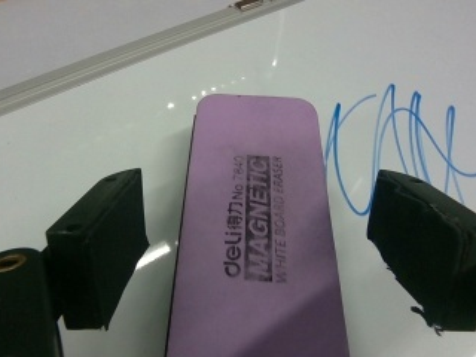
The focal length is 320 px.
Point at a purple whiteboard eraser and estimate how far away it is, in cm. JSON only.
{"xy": [256, 307], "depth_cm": 9.0}
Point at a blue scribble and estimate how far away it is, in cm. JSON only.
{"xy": [414, 164], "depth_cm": 15.7}
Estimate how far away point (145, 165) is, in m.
0.153
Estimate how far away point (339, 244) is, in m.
0.135
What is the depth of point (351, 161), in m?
0.157
